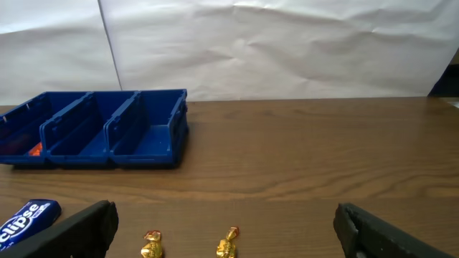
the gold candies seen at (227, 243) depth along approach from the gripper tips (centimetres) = 9.2
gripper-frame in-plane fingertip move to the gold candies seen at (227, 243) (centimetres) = left: 0.3, down: 15.2
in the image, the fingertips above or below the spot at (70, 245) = above
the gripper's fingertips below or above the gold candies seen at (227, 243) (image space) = above
